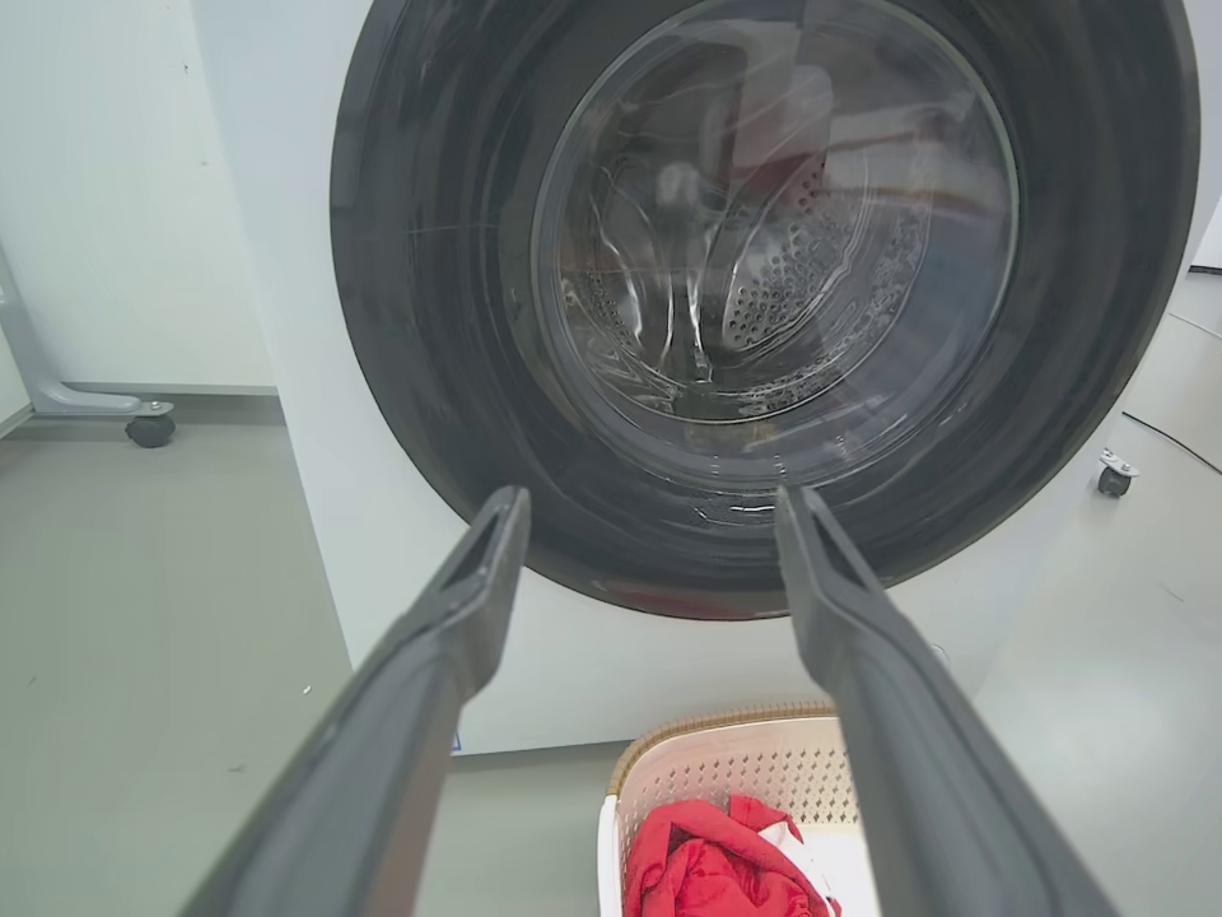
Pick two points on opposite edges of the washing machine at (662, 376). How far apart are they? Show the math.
True size ≈ 56.2 cm
Edges: (278, 376), (1128, 376)
Size in pixels = 1128 − 278 = 850 px
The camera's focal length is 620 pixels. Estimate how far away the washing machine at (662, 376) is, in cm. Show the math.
Distance from the camera = focal length × true size ÷ size in pixels = 620 × 56.2 ÷ 850 = 41.0 cm
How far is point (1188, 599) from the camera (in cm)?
92.1
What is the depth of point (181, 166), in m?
0.936
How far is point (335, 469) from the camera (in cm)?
41.9
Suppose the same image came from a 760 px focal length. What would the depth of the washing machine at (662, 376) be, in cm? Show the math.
Distance from the camera = focal length × true size ÷ size in pixels = 760 × 56.2 ÷ 850 = 50.2 cm
